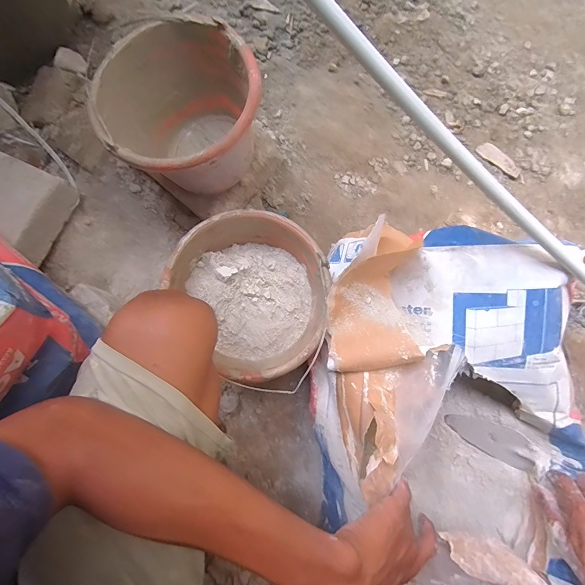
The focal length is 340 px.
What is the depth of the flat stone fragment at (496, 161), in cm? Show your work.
Opposite edges: (477, 145), (520, 175)
Physical span ≈ 10.7 cm
Span in the image = √((520 − 477)² + (175 − 145)²) = 52 px
Depth = focal length × physical span / span in the image = 340 × 10.7 / 52 = 70.0 cm
